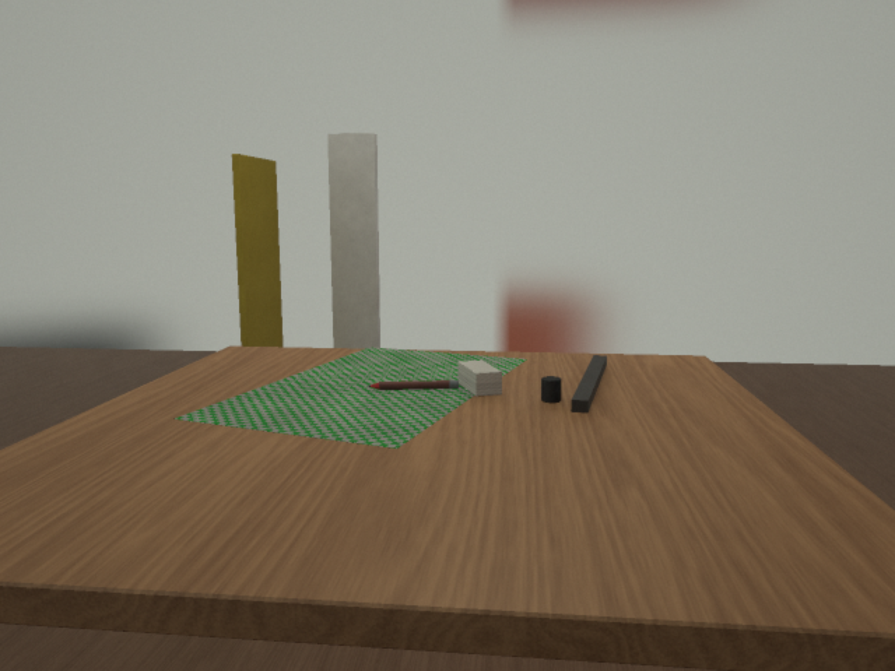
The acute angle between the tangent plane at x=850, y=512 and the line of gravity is 90°.
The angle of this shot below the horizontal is 10°.
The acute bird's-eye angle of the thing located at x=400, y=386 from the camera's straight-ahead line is 85°.
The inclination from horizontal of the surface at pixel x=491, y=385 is 90°.
